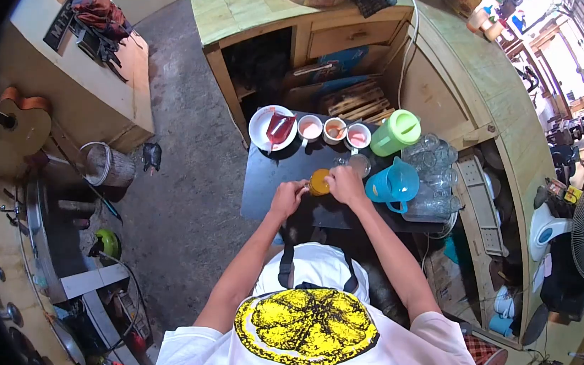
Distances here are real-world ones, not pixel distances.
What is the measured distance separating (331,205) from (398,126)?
34.2cm

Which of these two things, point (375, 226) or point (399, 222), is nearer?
point (375, 226)

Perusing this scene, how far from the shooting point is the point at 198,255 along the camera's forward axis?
134.4 cm

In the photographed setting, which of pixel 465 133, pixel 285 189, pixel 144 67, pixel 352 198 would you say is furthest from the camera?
pixel 144 67

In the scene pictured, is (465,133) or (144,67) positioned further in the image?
(144,67)

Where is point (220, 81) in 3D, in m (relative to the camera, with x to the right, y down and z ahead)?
(-0.247, -0.340, 0.658)

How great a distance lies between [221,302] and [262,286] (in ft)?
0.351

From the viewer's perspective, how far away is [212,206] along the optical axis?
1.379 meters

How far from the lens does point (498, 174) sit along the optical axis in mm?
700

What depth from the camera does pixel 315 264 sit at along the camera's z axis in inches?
17.56

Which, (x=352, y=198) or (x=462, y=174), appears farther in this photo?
(x=462, y=174)

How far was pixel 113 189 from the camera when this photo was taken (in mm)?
1386

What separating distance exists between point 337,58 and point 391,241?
29.35 inches

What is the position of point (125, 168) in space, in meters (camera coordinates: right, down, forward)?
(-1.249, -0.097, 1.276)

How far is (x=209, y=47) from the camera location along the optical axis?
19.31 inches

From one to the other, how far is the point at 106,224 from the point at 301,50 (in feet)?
6.160

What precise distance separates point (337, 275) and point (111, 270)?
5.500 feet

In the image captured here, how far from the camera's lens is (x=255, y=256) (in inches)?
17.09

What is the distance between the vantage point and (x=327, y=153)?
752 mm

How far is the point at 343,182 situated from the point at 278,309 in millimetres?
325

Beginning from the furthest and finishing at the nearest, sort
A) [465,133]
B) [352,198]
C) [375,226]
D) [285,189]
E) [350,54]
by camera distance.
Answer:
1. [350,54]
2. [465,133]
3. [285,189]
4. [352,198]
5. [375,226]

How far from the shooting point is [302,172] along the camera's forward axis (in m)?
0.743

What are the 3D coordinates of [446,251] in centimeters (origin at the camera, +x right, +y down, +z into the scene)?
(109.1, 50.5, 121.5)
